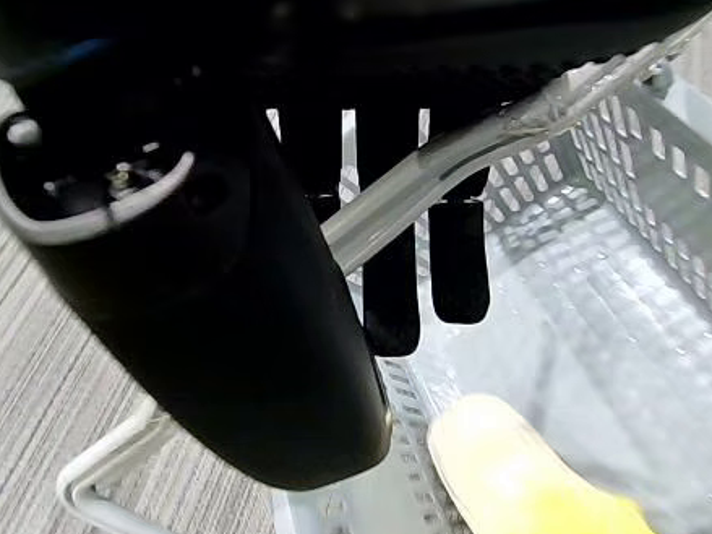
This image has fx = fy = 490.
The distance between the lens and point [516, 106] is 3.4 inches.
With point [232, 398] set to zero depth, point [407, 416] sits at 12.1 inches.
The range from the camera to point [407, 406] is 15.3 inches.
In the real scene, point [67, 336] and point [605, 317] are separated by 37.5 inches, point to point.
Point [407, 416] and point [703, 244] are 8.9 inches apart.
The distance from the camera to point [703, 244] comes out to 11.2 inches.
The segment joining point [407, 406] and point [232, 398] has a length of 13.2 inches.
